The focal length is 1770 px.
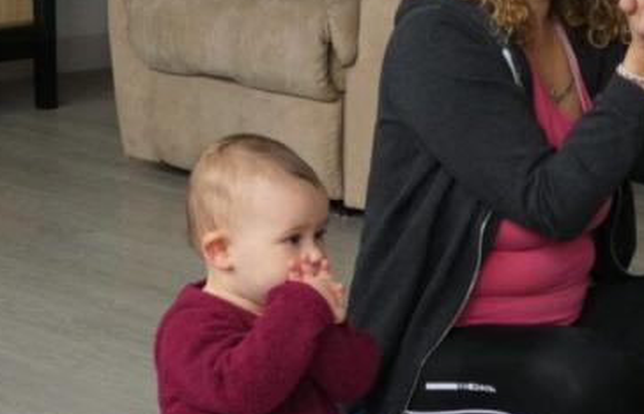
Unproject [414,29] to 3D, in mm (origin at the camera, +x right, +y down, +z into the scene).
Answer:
(110, -211, 2096)

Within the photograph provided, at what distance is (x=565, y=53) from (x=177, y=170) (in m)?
1.84

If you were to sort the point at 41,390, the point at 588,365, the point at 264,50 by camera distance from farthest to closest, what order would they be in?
the point at 264,50, the point at 41,390, the point at 588,365

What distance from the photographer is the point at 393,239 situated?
212 centimetres

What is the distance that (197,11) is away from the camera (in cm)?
365

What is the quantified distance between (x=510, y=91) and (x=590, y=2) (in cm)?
24

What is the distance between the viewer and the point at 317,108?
348 centimetres

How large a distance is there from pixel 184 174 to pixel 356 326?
72.3 inches

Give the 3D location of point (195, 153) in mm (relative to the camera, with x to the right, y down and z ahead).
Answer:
(-267, -114, 3770)

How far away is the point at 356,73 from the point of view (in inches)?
134

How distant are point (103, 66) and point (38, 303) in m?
2.32

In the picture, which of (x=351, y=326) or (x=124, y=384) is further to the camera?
(x=124, y=384)

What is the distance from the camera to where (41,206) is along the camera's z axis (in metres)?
3.59

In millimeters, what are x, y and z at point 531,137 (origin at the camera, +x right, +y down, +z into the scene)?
(239, -80, 2013)

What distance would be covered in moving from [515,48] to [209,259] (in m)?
0.52

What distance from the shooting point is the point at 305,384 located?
1814 millimetres

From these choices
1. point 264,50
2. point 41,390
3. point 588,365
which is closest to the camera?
point 588,365

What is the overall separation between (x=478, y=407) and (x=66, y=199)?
5.74 feet

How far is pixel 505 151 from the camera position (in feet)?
6.58

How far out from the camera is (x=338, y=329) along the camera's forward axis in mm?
1803

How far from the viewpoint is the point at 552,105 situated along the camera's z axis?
2.15 metres

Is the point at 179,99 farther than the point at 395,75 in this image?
Yes
